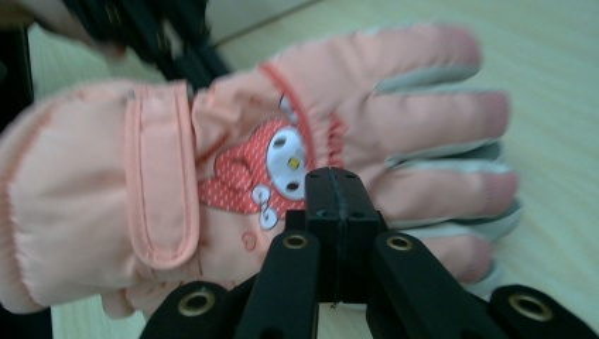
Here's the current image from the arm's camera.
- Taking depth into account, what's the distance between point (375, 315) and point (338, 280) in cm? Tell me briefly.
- Somewhere around 1.1 cm.
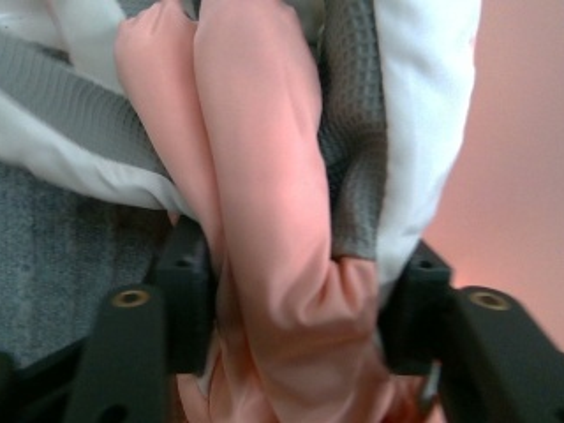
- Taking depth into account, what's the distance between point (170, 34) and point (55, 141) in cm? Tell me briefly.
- Somewhere around 3.2 cm.
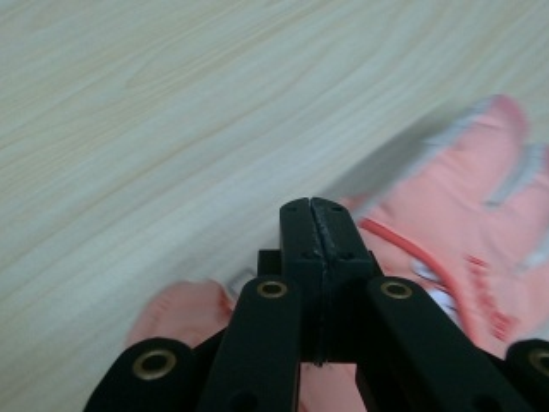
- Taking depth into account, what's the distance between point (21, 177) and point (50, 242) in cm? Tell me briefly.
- Somewhere around 3.8 cm.
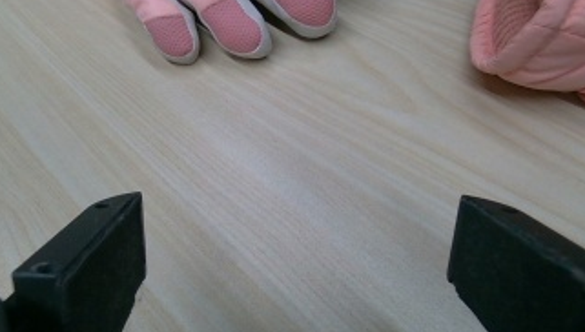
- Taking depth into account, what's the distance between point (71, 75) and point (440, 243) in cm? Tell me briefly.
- Somewhere around 19.1 cm.
